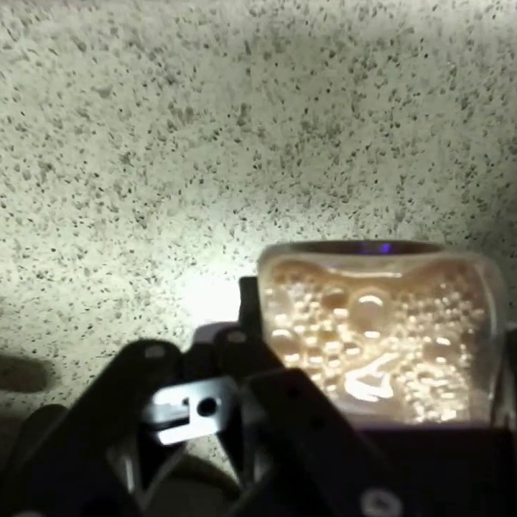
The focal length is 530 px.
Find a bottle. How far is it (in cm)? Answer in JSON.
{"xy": [372, 323], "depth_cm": 13.2}
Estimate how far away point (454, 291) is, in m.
0.134
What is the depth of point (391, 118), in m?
0.308
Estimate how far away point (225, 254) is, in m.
0.338
